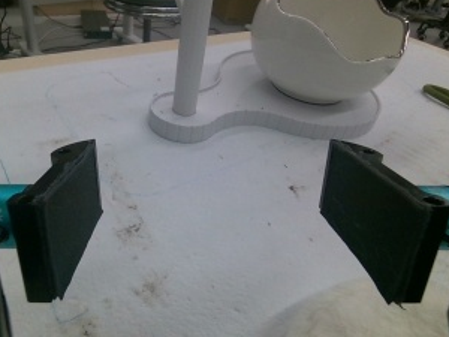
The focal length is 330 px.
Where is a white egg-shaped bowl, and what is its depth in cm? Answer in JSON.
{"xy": [328, 39], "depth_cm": 25.0}
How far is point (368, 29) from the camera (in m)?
0.324
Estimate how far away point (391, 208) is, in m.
0.076
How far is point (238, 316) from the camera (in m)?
0.160
